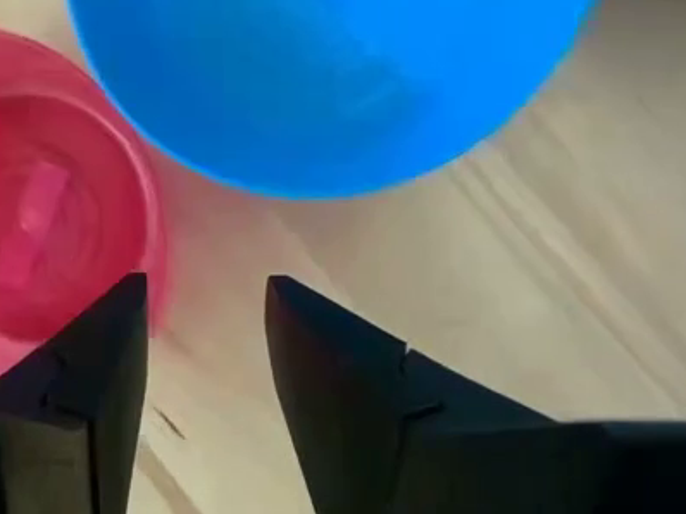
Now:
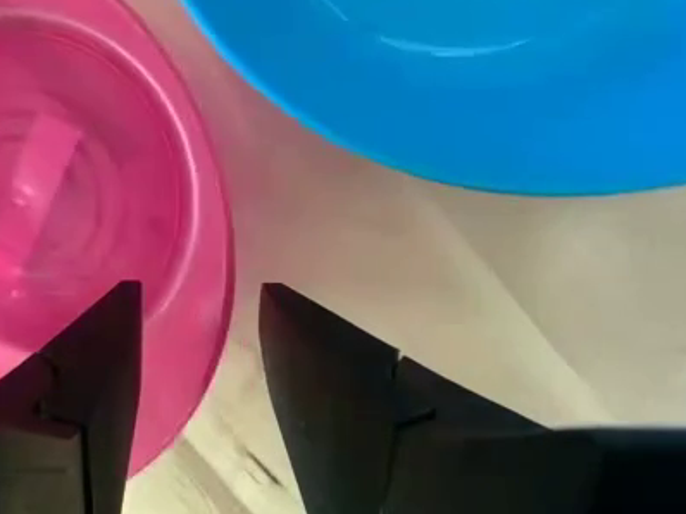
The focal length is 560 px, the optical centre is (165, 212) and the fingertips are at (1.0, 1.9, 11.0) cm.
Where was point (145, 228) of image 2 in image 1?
[115, 242]
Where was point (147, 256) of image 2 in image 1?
[117, 263]
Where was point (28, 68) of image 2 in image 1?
[29, 128]
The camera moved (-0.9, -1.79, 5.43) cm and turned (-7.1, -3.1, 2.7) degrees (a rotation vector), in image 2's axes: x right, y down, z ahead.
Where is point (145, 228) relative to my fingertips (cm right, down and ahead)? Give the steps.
Same point in image 1: (115, 242)
Lens distortion: small
Without the rotation = (115, 242) rotated by (7.1, 3.1, -2.7) degrees = (145, 174)
Disparity in y = 174 - 228 = -54 px
Pixels from centre = 174 - 212 = -38 px
Depth = (focal length * move down - pixels from centre * move ahead) / disparity = (560 * (-1.79) - (-38) * 5.43) / (-54) = (-1002.4 - (-206.34)) / (-54) = -796.06 / (-54) = 14.7 cm
Right of the camera = (x - centre x) * depth / focal length = (145 - 165) * 14.7 / 560 = -0.5 cm
Down from the camera = (y - centre y) * depth / focal length = (228 - 212) * 14.7 / 560 = 0.4 cm
From the fingertips = (right, down, depth) - fingertips = (-0.5, 0.4, 14.7) - (1.0, 1.9, 11.0) = (-1.5, -1.5, 3.7) cm
Between the fingers? no
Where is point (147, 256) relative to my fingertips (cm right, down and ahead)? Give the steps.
Same point in image 1: (117, 263)
Lens distortion: small
Without the rotation = (117, 263) rotated by (7.1, 3.1, -2.7) degrees = (148, 195)
Disparity in y = 195 - 256 = -61 px
Pixels from centre = 195 - 212 = -17 px
Depth = (focal length * move down - pixels from centre * move ahead) / disparity = (560 * (-1.79) - (-17) * 5.43) / (-61) = (-1002.4 - (-92.31)) / (-61) = -910.09 / (-61) = 14.9 cm
Right of the camera = (x - centre x) * depth / focal length = (147 - 165) * 14.9 / 560 = -0.5 cm
Down from the camera = (y - centre y) * depth / focal length = (256 - 212) * 14.9 / 560 = 1.2 cm
From the fingertips = (right, down, depth) - fingertips = (-0.5, 1.2, 14.9) - (1.0, 1.9, 11.0) = (-1.5, -0.7, 3.9) cm
Between the fingers? no
